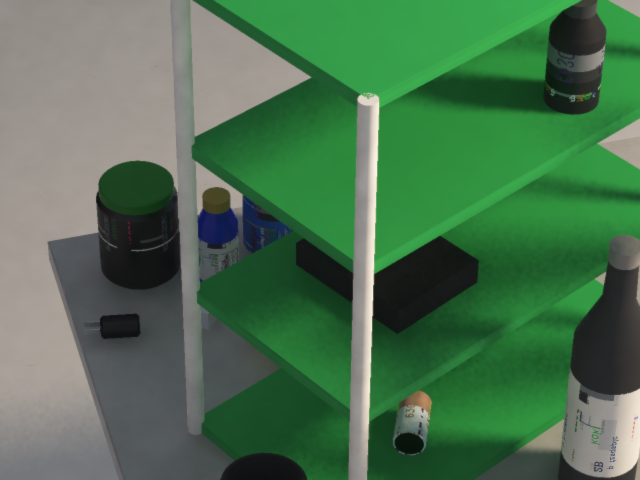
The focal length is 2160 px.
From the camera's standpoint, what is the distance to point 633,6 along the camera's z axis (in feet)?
13.815

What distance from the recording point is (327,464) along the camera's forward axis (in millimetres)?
2147

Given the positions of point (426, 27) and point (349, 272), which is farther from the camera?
point (349, 272)

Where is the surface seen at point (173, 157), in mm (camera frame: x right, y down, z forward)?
(-259, -146, 3820)

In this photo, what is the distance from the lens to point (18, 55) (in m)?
4.062

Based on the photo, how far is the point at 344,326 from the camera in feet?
6.701

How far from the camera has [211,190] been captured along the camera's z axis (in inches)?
91.14

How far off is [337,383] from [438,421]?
0.800 ft

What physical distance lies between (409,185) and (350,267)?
11.6 cm

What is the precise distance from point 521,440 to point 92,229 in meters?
1.609

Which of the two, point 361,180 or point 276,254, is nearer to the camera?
point 361,180

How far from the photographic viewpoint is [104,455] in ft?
10.644

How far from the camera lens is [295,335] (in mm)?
2032

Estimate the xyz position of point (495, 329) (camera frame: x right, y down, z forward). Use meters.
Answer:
(0.166, 0.085, 2.041)

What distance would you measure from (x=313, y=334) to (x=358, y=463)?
0.447ft

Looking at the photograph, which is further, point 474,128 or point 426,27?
point 474,128

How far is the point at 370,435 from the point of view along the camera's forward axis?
217.9 centimetres
